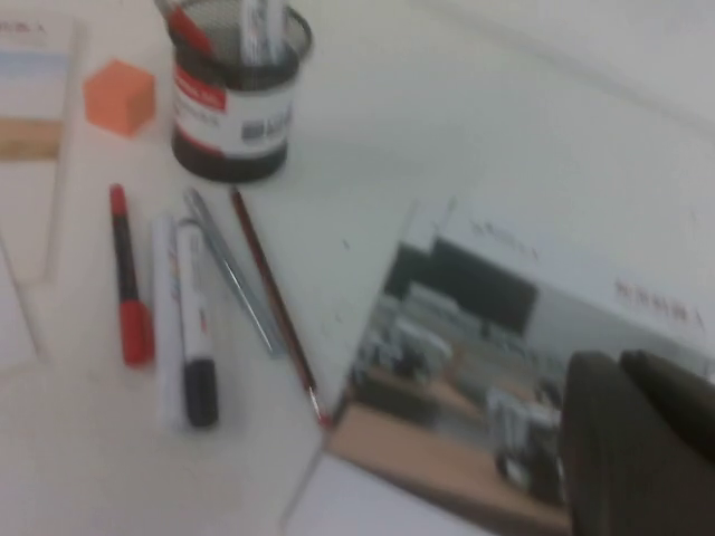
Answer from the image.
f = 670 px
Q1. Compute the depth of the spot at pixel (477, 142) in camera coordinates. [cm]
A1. 57.6 cm.

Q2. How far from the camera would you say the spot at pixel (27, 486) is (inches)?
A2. 12.7 in.

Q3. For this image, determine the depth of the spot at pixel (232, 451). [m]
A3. 0.353 m.

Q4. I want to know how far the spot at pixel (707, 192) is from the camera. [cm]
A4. 58.6 cm.

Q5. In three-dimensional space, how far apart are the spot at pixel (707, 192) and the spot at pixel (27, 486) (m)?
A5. 0.558 m.

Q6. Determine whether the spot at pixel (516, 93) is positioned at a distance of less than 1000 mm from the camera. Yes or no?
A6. Yes.

